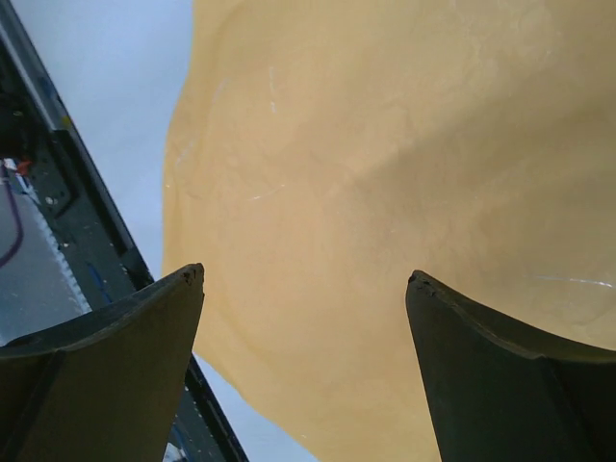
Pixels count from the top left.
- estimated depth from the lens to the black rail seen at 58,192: 15.7 inches
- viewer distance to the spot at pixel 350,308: 9.7 inches
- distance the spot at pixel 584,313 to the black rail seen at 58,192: 18.2 inches
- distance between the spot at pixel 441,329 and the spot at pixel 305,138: 5.9 inches
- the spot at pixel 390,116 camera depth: 7.8 inches
